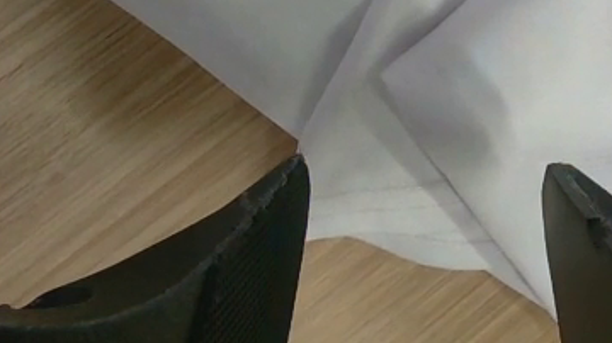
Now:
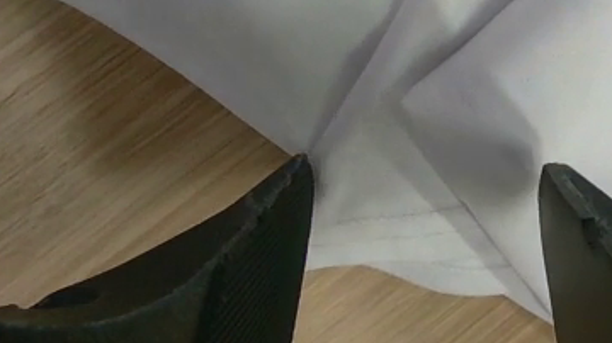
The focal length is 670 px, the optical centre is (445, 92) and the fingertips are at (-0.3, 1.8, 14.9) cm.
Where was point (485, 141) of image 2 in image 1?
[463, 117]
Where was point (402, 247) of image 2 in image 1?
[386, 219]
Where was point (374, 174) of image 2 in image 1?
[358, 146]
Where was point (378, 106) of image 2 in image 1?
[361, 81]
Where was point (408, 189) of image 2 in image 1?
[391, 162]
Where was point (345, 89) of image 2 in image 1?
[332, 67]
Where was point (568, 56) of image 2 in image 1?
[539, 35]
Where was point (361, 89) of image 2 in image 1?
[345, 66]
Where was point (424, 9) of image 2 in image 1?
out of view
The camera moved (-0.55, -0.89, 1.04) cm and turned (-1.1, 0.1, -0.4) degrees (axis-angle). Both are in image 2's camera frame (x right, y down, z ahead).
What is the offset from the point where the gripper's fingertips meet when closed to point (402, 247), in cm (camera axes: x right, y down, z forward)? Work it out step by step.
In image 1: (386, 219)
Lens distortion: small
Corrected for the turn = (386, 219) rotated by (1.1, -0.1, 0.4) degrees = (384, 205)
Disparity in y = 205 − 247 = -42 px
Pixels from centre = 205 − 92 = 113 px
Depth = (focal length × move down − pixels from centre × move ahead) / disparity = (670 × (-0.89) − 113 × 1.04) / (-42) = (-596.3 − 117.52) / (-42) = -713.82 / (-42) = 17.0 cm
Right of the camera = (x − centre x) × depth / focal length = (402 − 445) × 17.0 / 670 = -1.1 cm
Down from the camera = (y − centre y) × depth / focal length = (247 − 92) × 17.0 / 670 = 3.9 cm
From the fingertips = (right, down, depth) − fingertips = (-1.1, 3.9, 17.0) − (-0.3, 1.8, 14.9) = (-0.8, 2.1, 2.1) cm
Between the fingers? no
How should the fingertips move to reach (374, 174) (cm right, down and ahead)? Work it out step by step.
In image 1: (358, 146)
Lens distortion: small
Corrected for the turn = (358, 146) rotated by (1.1, -0.1, 0.4) degrees = (357, 132)
Disparity in y = 132 − 174 = -42 px
Pixels from centre = 132 − 92 = 40 px
Depth = (focal length × move down − pixels from centre × move ahead) / disparity = (670 × (-0.89) − 40 × 1.04) / (-42) = (-596.3 − 41.6) / (-42) = -637.9 / (-42) = 15.2 cm
Right of the camera = (x − centre x) × depth / focal length = (374 − 445) × 15.2 / 670 = -1.6 cm
Down from the camera = (y − centre y) × depth / focal length = (174 − 92) × 15.2 / 670 = 1.9 cm
From the fingertips = (right, down, depth) − fingertips = (-1.6, 1.9, 15.2) − (-0.3, 1.8, 14.9) = (-1.3, 0.1, 0.3) cm
Between the fingers? yes
